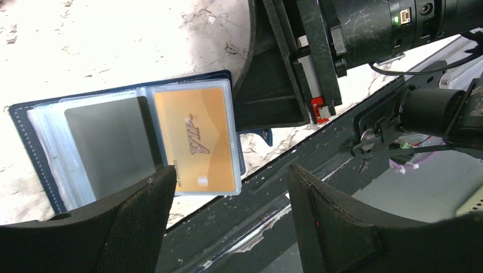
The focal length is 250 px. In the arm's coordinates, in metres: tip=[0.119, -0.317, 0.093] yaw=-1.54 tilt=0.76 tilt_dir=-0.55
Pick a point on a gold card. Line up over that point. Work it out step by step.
Gold card: at (192, 154)
Going straight down, the gripper lands at: (202, 147)
Error right in the image ≈ -0.007 m
Error up in the image ≈ -0.007 m
Image right, in the arm's axes = (cos(yaw), sin(yaw)) = (cos(-1.54), sin(-1.54)) = (0.031, -1.000)
Image up, in the arm's axes = (-sin(yaw), cos(yaw)) = (1.000, 0.031)
Move = error right × image right + error up × image up = -0.007 × (0.031, -1.000) + (-0.007) × (1.000, 0.031) = (-0.007, 0.007) m
New position = tip + move = (0.119, -0.317) + (-0.007, 0.007) = (0.112, -0.310) m
Length of the move = √((-0.007)² + 0.007²) = 0.010 m
Lined up to begin with (within 0.02 m)? 0.010 < 0.02, so yes
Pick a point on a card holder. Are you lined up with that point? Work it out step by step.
Card holder: at (68, 196)
Going straight down, the gripper lands at: (202, 147)
Error right in the image ≈ -0.097 m
Error up in the image ≈ -0.034 m
Image right, in the arm's axes = (cos(yaw), sin(yaw)) = (cos(-1.54), sin(-1.54)) = (0.031, -1.000)
Image up, in the arm's axes = (-sin(yaw), cos(yaw)) = (1.000, 0.031)
Move = error right × image right + error up × image up = -0.097 × (0.031, -1.000) + (-0.034) × (1.000, 0.031) = (-0.037, 0.096) m
New position = tip + move = (0.119, -0.317) + (-0.037, 0.096) = (0.082, -0.221) m
Length of the move = √((-0.037)² + 0.096²) = 0.103 m
Lined up (within 0.02 m)? 0.103 ≥ 0.02, so no
